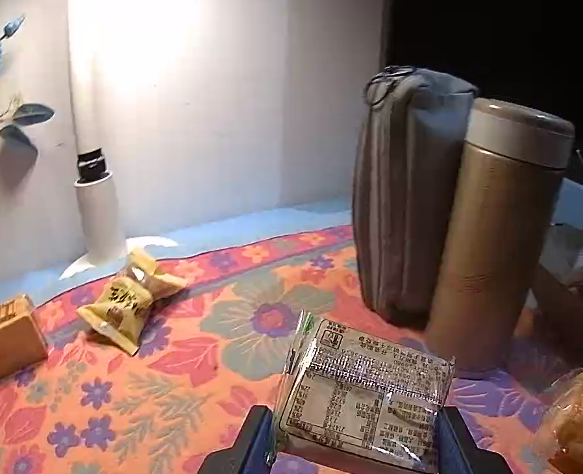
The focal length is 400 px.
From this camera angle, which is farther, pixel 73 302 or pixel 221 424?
pixel 73 302

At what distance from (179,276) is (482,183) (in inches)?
11.42

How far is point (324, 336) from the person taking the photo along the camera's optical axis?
12.4cm

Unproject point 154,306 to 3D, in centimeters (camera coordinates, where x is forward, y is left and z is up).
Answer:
(36.4, 13.3, -6.2)

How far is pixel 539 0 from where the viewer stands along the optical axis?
1.628ft

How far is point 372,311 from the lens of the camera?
345 mm

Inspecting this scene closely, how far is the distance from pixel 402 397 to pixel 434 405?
1.0cm

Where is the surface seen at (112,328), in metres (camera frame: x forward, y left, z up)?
(0.314, 0.156, -0.071)

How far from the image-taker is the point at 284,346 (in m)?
0.311

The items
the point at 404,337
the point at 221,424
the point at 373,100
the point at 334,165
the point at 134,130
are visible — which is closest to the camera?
the point at 221,424

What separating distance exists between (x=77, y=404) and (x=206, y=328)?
0.130m

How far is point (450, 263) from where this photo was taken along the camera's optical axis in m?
0.260

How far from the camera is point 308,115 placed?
0.563m

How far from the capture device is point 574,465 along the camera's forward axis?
0.114 m

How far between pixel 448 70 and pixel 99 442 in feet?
1.870

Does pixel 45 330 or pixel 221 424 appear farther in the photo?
pixel 45 330

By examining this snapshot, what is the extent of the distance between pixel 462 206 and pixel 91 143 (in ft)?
1.221

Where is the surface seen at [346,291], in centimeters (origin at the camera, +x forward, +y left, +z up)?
(37.5, -5.2, -5.2)

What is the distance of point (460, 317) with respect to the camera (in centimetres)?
25.8

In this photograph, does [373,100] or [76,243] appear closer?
[373,100]

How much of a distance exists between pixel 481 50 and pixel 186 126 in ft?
1.393

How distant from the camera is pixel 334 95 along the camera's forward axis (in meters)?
0.564

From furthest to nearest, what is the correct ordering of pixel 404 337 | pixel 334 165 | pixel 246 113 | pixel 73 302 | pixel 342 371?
pixel 334 165 → pixel 246 113 → pixel 73 302 → pixel 404 337 → pixel 342 371
